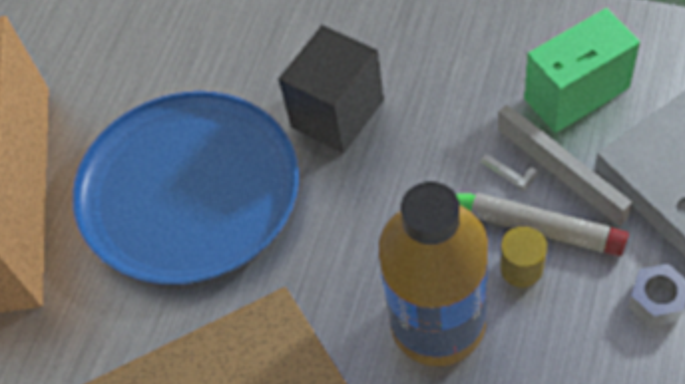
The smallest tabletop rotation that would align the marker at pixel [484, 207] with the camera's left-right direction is 21 deg.
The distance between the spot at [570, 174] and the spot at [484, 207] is 6.1 cm.
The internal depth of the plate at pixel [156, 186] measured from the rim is 1.1 cm.
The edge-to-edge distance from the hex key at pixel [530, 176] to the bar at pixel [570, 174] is 0.9 cm.
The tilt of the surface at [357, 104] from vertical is 0 deg.
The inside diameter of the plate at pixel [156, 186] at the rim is 14.3 cm.
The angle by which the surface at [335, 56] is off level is 0 deg.
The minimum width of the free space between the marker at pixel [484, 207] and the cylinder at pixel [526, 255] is 0.9 cm.
